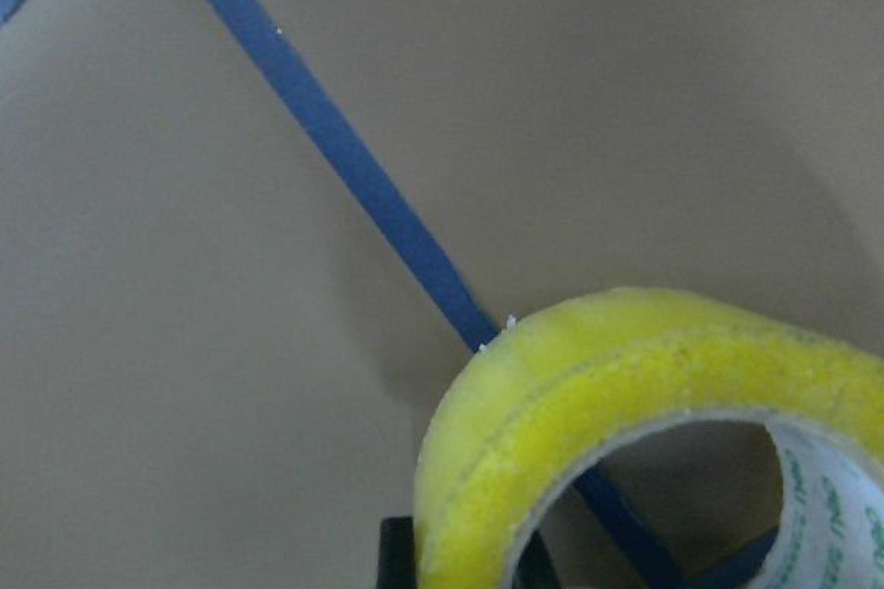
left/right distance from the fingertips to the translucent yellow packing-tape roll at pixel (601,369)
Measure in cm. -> right 2.4 cm
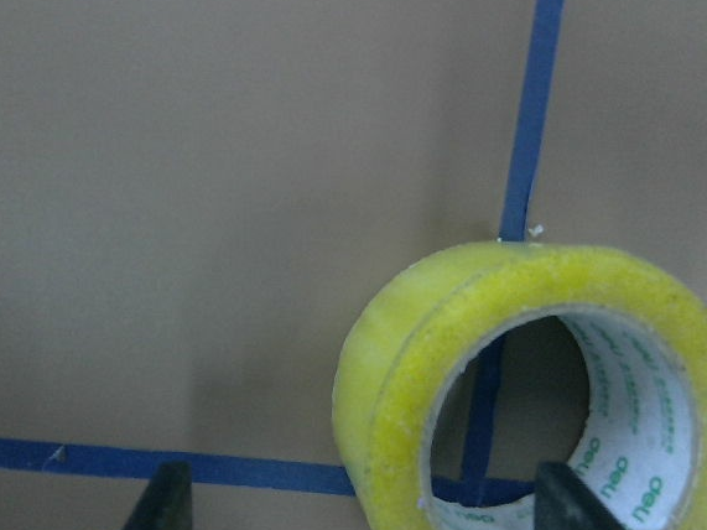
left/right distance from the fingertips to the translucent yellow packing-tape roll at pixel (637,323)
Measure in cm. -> right 7.7 cm
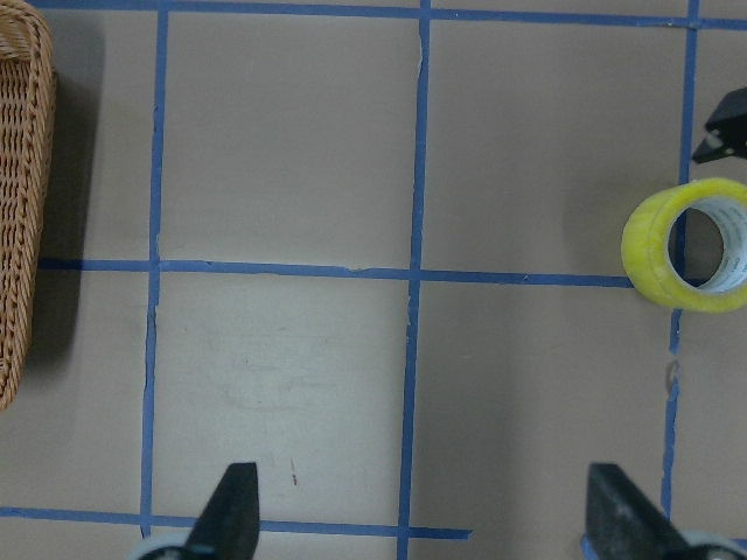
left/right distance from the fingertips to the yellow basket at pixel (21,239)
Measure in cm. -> left 30.4 cm
